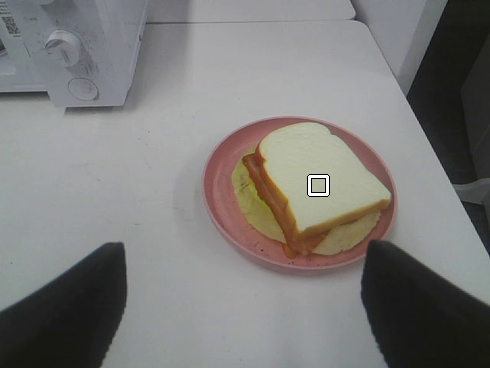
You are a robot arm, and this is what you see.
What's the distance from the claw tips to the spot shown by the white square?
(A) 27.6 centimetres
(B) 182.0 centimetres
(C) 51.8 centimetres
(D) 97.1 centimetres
A

